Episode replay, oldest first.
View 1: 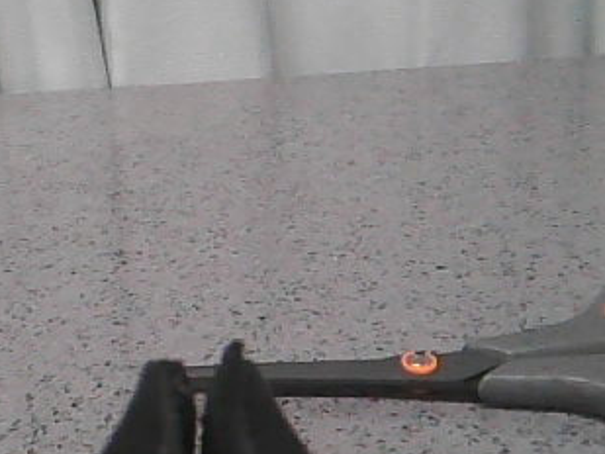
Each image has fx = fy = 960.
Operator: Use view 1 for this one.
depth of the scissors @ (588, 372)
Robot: 29 cm
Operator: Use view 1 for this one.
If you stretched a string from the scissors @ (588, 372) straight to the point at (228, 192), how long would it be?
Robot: 20 cm
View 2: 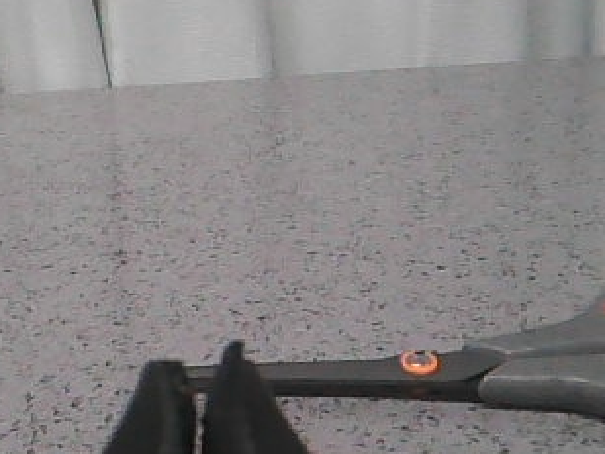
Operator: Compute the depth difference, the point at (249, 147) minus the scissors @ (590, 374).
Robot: 21 cm
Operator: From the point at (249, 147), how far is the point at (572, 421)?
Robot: 25 cm
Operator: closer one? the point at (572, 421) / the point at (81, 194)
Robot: the point at (572, 421)
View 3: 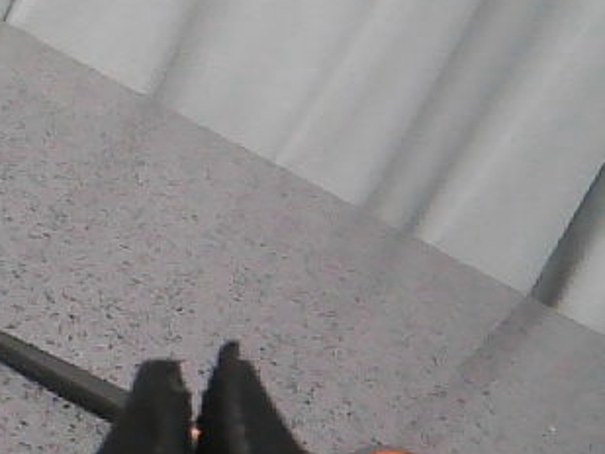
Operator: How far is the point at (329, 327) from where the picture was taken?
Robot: 44 cm
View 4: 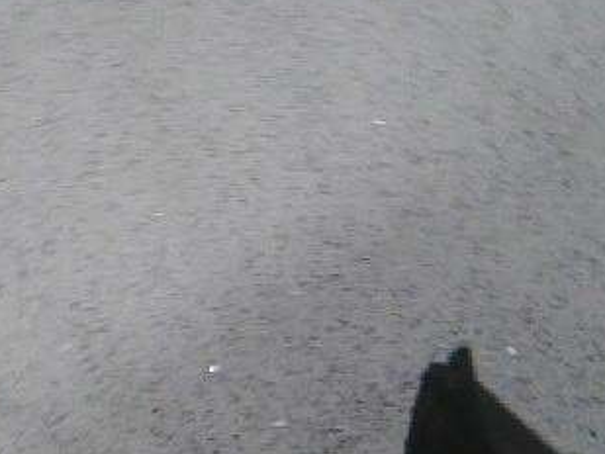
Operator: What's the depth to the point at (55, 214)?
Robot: 46 cm
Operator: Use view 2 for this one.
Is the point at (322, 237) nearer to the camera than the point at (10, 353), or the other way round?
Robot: the point at (10, 353)
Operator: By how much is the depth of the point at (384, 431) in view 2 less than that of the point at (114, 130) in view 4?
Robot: 19 cm
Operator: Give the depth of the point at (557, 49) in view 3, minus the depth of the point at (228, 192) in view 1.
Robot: 17 cm
